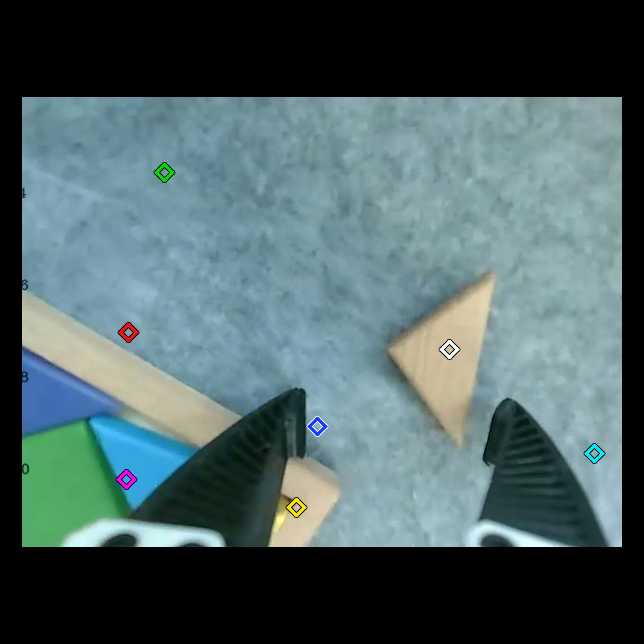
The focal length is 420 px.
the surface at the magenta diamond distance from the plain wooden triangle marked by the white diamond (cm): 9.2
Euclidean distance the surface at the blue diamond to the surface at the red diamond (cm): 5.9
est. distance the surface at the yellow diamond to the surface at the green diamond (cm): 9.7
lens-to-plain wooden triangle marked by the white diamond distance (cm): 11.3
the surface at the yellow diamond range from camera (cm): 11.7
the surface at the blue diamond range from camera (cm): 12.3
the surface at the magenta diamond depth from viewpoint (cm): 11.2
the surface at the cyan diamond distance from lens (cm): 12.7
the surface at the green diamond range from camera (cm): 11.3
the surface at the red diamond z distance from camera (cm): 11.7
